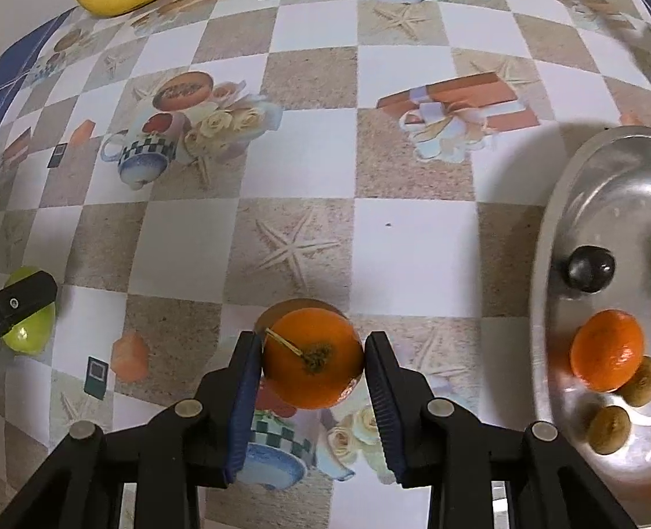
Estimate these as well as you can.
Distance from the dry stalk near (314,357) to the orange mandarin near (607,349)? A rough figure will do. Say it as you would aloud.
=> five inches
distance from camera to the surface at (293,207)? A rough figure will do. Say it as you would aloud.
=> eight inches
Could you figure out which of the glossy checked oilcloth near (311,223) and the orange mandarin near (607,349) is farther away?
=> the glossy checked oilcloth
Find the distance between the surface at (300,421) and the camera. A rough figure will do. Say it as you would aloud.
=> six inches
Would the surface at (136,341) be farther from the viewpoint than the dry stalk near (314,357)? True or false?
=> true
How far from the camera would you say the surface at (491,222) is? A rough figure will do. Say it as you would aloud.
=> seven inches
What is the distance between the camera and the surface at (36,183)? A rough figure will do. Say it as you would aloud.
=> nine inches
